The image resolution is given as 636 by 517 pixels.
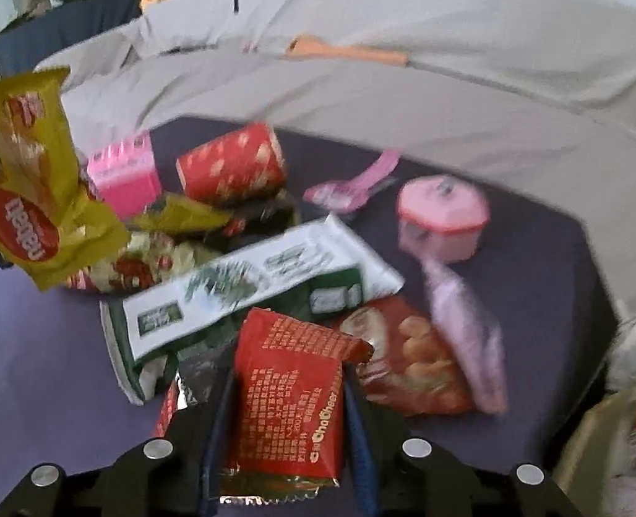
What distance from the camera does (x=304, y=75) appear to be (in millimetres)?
784

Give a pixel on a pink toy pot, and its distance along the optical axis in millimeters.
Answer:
(442,212), 246 millimeters

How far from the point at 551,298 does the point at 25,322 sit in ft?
1.274

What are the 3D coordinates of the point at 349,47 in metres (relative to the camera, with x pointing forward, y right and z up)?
(0.944, 0.098, 0.581)

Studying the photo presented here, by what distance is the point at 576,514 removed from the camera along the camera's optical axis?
5.0 centimetres

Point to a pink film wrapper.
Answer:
(463,323)

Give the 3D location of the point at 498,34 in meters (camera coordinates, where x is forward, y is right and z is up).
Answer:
(0.684, 0.413, 0.505)

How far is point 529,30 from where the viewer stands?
630 mm

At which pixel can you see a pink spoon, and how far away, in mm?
(353, 186), 318 mm

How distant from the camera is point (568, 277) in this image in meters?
0.241

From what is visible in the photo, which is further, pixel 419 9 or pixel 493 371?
pixel 419 9

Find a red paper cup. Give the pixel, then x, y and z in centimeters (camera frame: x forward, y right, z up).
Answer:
(231, 162), at (30.1, -6.9, 7.9)

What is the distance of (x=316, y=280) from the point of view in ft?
0.682

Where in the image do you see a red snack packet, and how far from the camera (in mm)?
(287,397), 102 mm

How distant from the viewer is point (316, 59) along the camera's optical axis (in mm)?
900

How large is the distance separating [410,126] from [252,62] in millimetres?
730

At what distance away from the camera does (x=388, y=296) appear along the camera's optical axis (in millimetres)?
214

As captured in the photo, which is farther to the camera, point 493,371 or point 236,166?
point 236,166

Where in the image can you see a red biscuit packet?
(408,360)

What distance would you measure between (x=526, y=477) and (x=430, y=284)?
161 mm

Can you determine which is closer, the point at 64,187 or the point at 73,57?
the point at 64,187

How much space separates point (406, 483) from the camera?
69 millimetres

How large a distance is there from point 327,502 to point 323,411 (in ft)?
0.256
